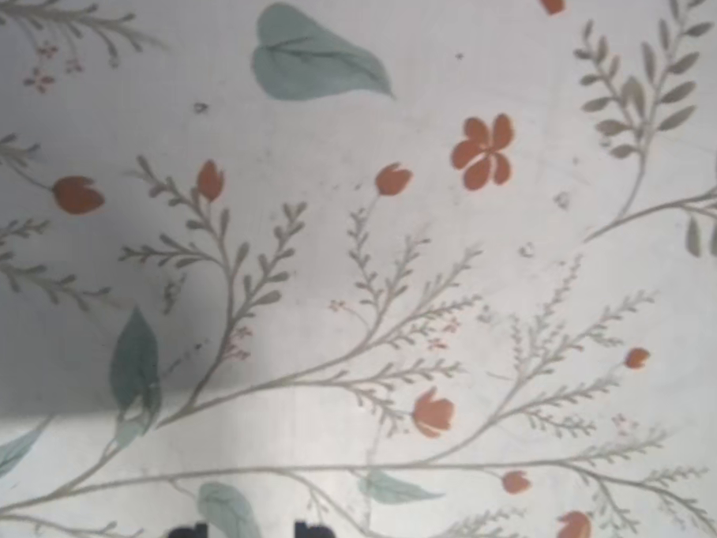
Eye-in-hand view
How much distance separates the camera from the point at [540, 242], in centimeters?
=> 14 cm
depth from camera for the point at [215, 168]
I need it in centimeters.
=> 11 cm
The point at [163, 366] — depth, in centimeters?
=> 11 cm
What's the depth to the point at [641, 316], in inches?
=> 6 in
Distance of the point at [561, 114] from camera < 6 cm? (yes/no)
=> no
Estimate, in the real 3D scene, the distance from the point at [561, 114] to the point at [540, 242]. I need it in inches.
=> 1 in
